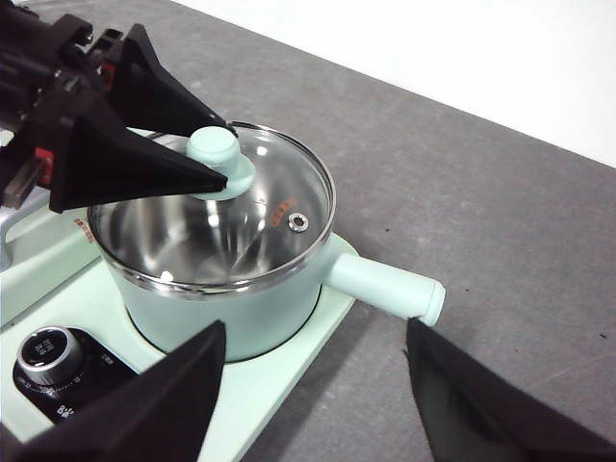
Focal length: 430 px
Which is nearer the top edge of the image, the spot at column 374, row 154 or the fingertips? the spot at column 374, row 154
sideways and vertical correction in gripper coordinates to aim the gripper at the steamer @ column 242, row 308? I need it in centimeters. left by 4.4 centimeters; down by 6.3 centimeters
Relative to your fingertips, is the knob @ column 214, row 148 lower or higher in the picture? higher
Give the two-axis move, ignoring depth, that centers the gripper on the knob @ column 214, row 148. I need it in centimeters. left by 5.9 centimeters; up by 2.5 centimeters
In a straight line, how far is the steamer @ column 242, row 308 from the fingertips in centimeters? approximately 13.9 centimeters
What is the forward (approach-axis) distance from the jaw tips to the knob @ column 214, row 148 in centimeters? approximately 14.7 centimeters
